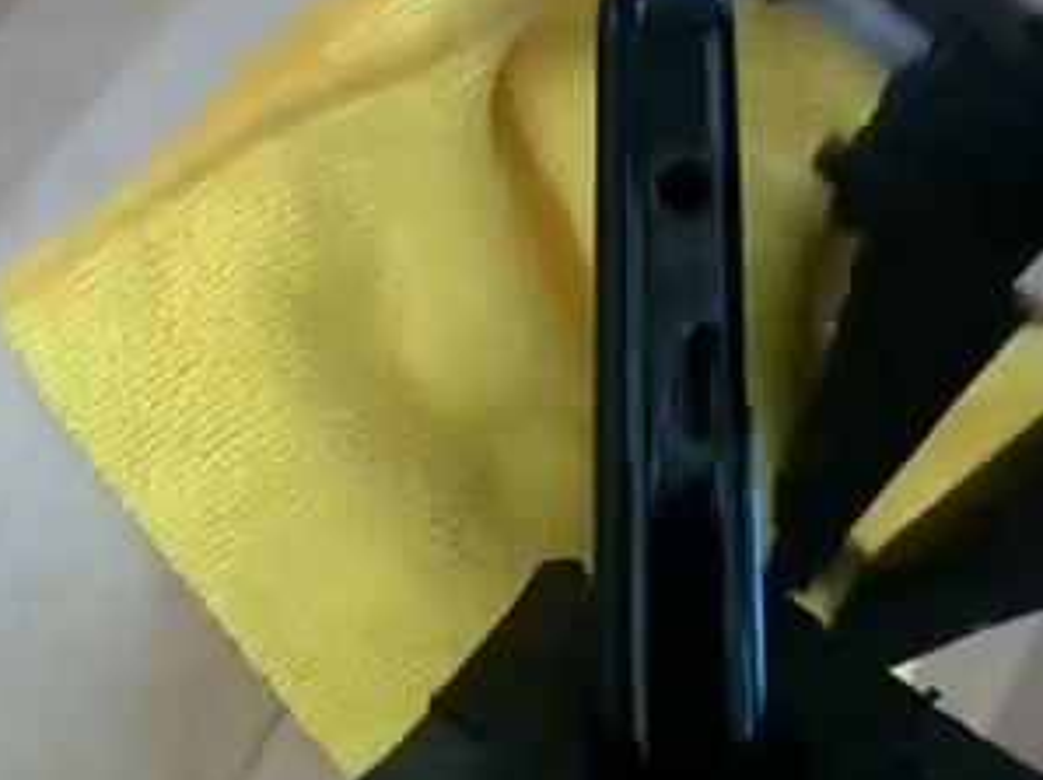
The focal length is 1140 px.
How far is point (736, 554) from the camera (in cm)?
7.9
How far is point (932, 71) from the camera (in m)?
0.115
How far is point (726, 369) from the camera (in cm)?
8.0
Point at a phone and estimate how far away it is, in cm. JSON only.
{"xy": [670, 390], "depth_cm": 8.0}
